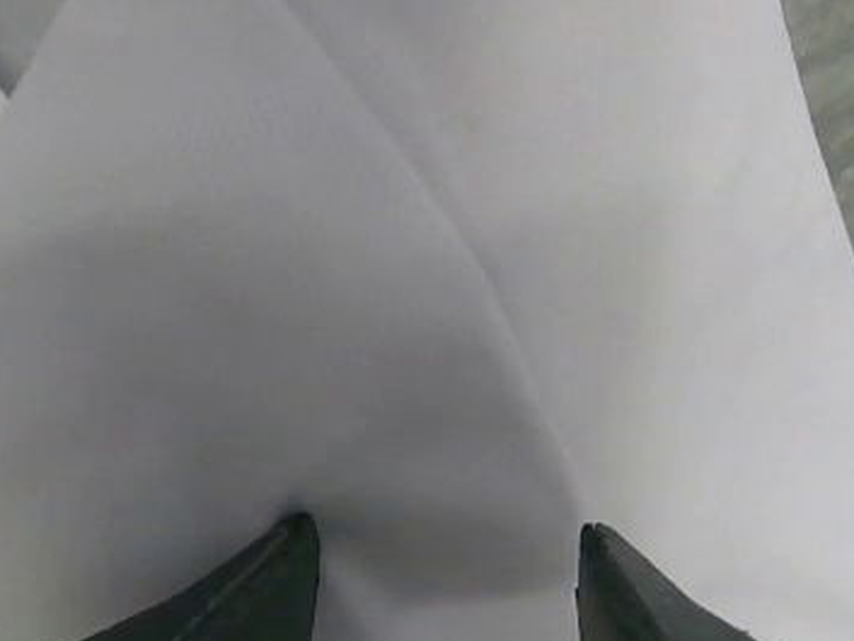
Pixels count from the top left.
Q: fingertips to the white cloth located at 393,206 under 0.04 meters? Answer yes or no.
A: no
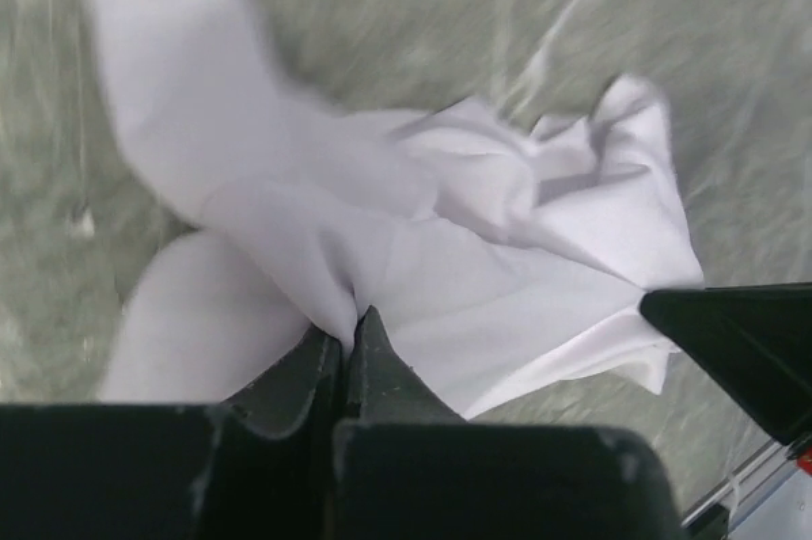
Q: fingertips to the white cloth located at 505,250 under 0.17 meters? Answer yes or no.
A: yes
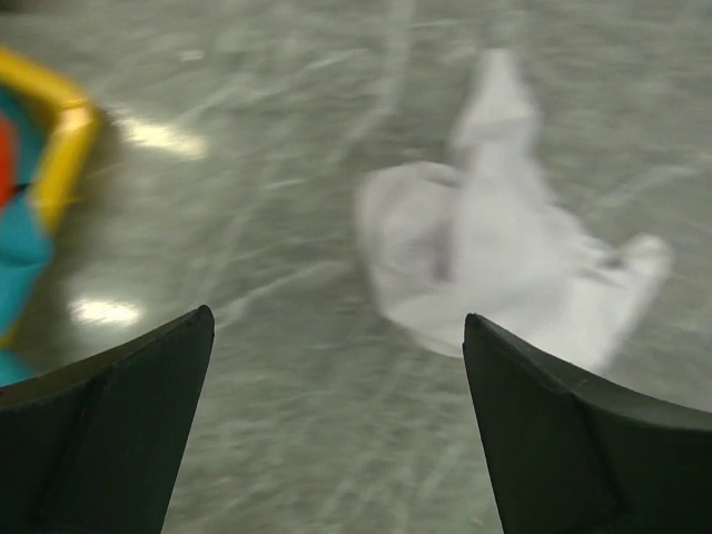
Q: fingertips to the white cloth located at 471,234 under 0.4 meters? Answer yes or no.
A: yes
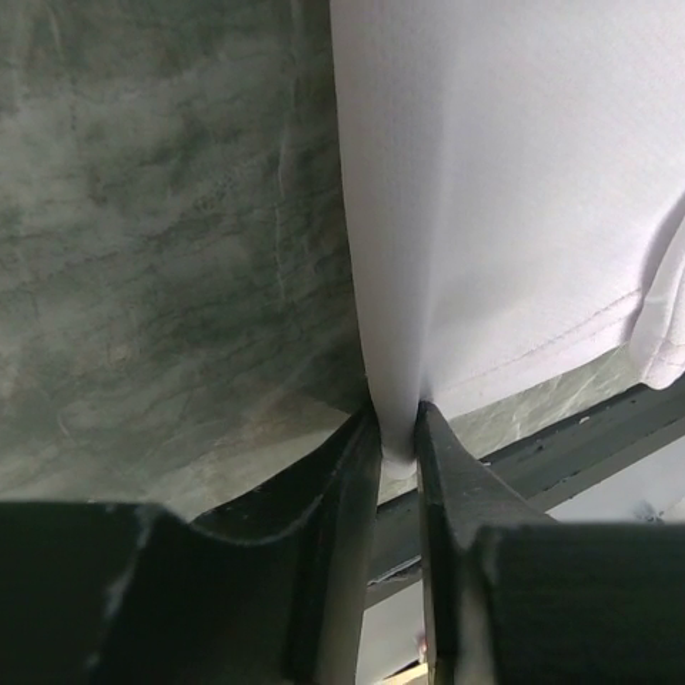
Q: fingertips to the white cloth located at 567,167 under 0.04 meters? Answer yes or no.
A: no
